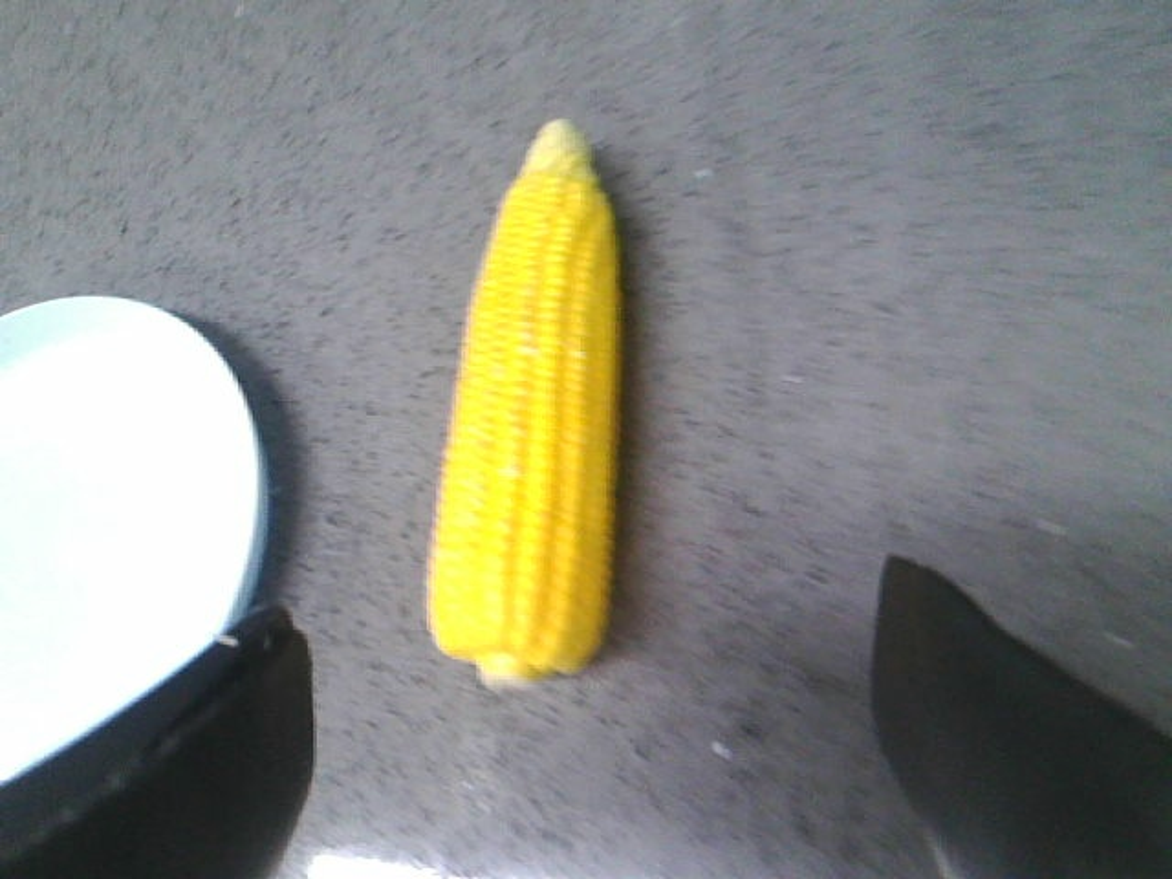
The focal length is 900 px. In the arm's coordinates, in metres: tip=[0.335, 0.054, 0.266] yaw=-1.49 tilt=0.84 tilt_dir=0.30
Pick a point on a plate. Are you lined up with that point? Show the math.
Plate: at (132, 467)
Where the gripper would land if it went straight down: (738, 766)
Error right in the picture ≈ -0.208 m
Error up in the picture ≈ 0.108 m
Picture right, in the arm's axes = (cos(yaw), sin(yaw)) = (cos(-1.49), sin(-1.49)) = (0.081, -0.997)
Picture up, in the arm's axes = (-sin(yaw), cos(yaw)) = (0.997, 0.081)
Move = error right · picture right + error up · picture up = -0.208 · (0.081, -0.997) + 0.108 · (0.997, 0.081) = (0.091, 0.216) m
New position = tip + move = (0.335, 0.054) + (0.091, 0.216) = (0.426, 0.270) m
Distance to move = √(0.091² + 0.216²) = 0.234 m
Lined up (within 0.02 m)? 0.234 ≥ 0.02, so no
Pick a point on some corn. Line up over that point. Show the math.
Corn: at (519, 577)
Where the gripper would land if it went straight down: (738, 766)
Error right in the picture ≈ -0.047 m
Error up in the picture ≈ 0.043 m
Picture right, in the arm's axes = (cos(yaw), sin(yaw)) = (cos(-1.49), sin(-1.49)) = (0.081, -0.997)
Picture up, in the arm's axes = (-sin(yaw), cos(yaw)) = (0.997, 0.081)
Move = error right · picture right + error up · picture up = -0.047 · (0.081, -0.997) + 0.043 · (0.997, 0.081) = (0.039, 0.050) m
New position = tip + move = (0.335, 0.054) + (0.039, 0.050) = (0.374, 0.104) m
Distance to move = √(0.039² + 0.050²) = 0.063 m
Lined up already (within 0.02 m)? 0.063 ≥ 0.02, so no
